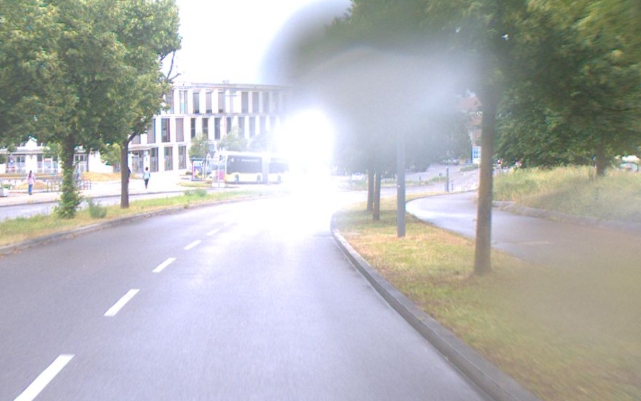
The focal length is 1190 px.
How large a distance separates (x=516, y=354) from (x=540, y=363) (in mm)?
524

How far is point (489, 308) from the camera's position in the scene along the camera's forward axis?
13.0 meters

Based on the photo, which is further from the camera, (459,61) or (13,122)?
(13,122)

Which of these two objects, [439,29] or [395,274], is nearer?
[439,29]

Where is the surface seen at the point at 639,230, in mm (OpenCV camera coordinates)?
(6748, 602, 25826)

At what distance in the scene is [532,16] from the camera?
13832mm

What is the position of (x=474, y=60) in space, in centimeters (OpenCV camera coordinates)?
(172, -149, 1347)

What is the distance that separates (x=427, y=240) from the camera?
2540cm

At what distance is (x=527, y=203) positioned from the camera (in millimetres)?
40661

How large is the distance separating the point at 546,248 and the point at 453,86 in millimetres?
6469

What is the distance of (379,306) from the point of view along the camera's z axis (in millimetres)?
14321

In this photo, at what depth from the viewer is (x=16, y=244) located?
2287cm

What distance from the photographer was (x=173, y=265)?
1949cm

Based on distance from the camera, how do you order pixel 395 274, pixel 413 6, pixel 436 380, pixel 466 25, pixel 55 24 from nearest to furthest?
pixel 436 380 → pixel 466 25 → pixel 413 6 → pixel 395 274 → pixel 55 24

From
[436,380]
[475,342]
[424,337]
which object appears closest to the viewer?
[436,380]

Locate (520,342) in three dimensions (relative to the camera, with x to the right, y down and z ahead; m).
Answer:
(1.69, 1.15, 10.30)

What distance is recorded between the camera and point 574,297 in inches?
545

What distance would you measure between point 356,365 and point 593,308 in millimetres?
3794

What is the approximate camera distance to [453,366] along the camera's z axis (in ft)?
32.1

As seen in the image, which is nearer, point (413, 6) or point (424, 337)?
point (424, 337)

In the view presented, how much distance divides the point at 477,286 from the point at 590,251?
5.64 metres

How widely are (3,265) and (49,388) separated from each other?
38.2 ft

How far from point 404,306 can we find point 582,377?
5.61 meters
